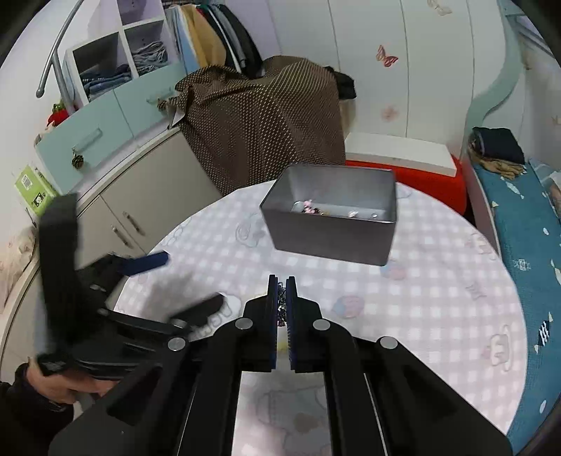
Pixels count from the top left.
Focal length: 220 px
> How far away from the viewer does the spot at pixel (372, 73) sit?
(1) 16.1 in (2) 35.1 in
2
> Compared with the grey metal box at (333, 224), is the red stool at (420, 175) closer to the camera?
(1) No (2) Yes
1
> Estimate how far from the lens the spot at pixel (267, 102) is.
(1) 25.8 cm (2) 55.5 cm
2
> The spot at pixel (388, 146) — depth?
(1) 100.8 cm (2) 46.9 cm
1
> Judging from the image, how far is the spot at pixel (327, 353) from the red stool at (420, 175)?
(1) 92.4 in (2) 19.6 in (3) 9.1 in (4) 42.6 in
4
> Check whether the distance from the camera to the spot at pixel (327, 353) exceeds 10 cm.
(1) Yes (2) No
2
